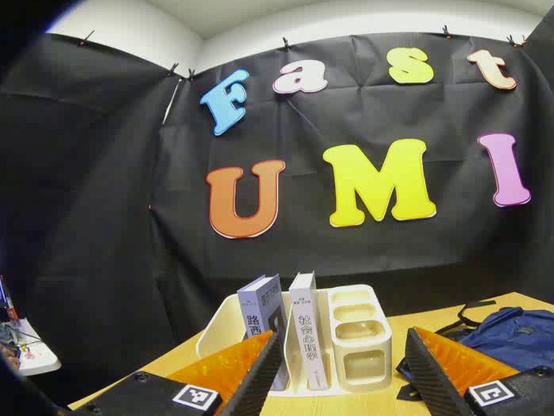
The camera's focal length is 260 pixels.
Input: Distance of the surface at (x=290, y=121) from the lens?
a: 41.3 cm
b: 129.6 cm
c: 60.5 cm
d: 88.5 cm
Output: d: 88.5 cm
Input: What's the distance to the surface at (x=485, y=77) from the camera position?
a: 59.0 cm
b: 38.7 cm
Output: a: 59.0 cm
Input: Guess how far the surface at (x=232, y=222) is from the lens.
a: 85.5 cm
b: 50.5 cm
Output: a: 85.5 cm
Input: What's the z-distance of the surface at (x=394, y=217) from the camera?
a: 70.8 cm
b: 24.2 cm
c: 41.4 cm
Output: a: 70.8 cm
